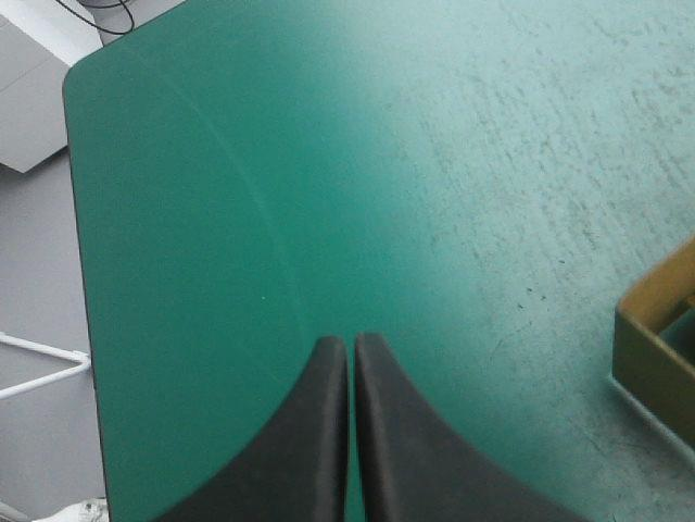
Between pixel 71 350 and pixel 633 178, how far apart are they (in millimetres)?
1403

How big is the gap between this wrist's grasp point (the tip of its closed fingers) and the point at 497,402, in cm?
27.6

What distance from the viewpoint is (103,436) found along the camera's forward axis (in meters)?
0.457

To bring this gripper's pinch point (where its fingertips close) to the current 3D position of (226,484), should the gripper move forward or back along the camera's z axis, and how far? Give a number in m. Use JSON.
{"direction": "back", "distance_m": 0.054}

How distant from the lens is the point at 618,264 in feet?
1.191

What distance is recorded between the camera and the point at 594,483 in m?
0.332

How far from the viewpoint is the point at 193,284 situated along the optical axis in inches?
18.49

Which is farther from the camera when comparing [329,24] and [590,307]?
[329,24]

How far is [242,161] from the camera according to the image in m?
0.490

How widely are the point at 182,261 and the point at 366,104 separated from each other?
213 millimetres

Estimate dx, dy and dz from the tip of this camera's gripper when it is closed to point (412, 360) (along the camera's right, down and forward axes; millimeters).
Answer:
(48, 60, 269)

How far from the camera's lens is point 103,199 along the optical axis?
532 millimetres

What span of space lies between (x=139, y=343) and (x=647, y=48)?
0.469 m

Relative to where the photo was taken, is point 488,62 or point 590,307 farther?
point 488,62

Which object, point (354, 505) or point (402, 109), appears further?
point (402, 109)

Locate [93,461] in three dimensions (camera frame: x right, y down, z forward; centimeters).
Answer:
(-59.9, 54.7, 130.4)

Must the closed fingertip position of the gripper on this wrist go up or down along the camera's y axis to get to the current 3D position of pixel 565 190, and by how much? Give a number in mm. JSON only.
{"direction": "up", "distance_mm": 63}

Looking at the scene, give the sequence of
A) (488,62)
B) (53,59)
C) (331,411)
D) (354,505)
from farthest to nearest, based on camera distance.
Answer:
(53,59) → (488,62) → (354,505) → (331,411)

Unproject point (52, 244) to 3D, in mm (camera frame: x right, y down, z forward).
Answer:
(-812, 28, 1517)

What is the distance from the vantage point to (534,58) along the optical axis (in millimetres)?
426

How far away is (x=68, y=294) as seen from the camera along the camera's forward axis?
4.754ft

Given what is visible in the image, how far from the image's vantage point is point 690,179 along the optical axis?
364mm

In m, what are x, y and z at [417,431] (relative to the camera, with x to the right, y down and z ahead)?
(0.011, 0.029, 0.078)

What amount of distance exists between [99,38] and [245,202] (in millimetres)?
1390

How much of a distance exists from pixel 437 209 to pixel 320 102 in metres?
0.149

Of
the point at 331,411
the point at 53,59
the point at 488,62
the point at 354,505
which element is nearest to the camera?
the point at 331,411

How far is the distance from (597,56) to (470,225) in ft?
0.527
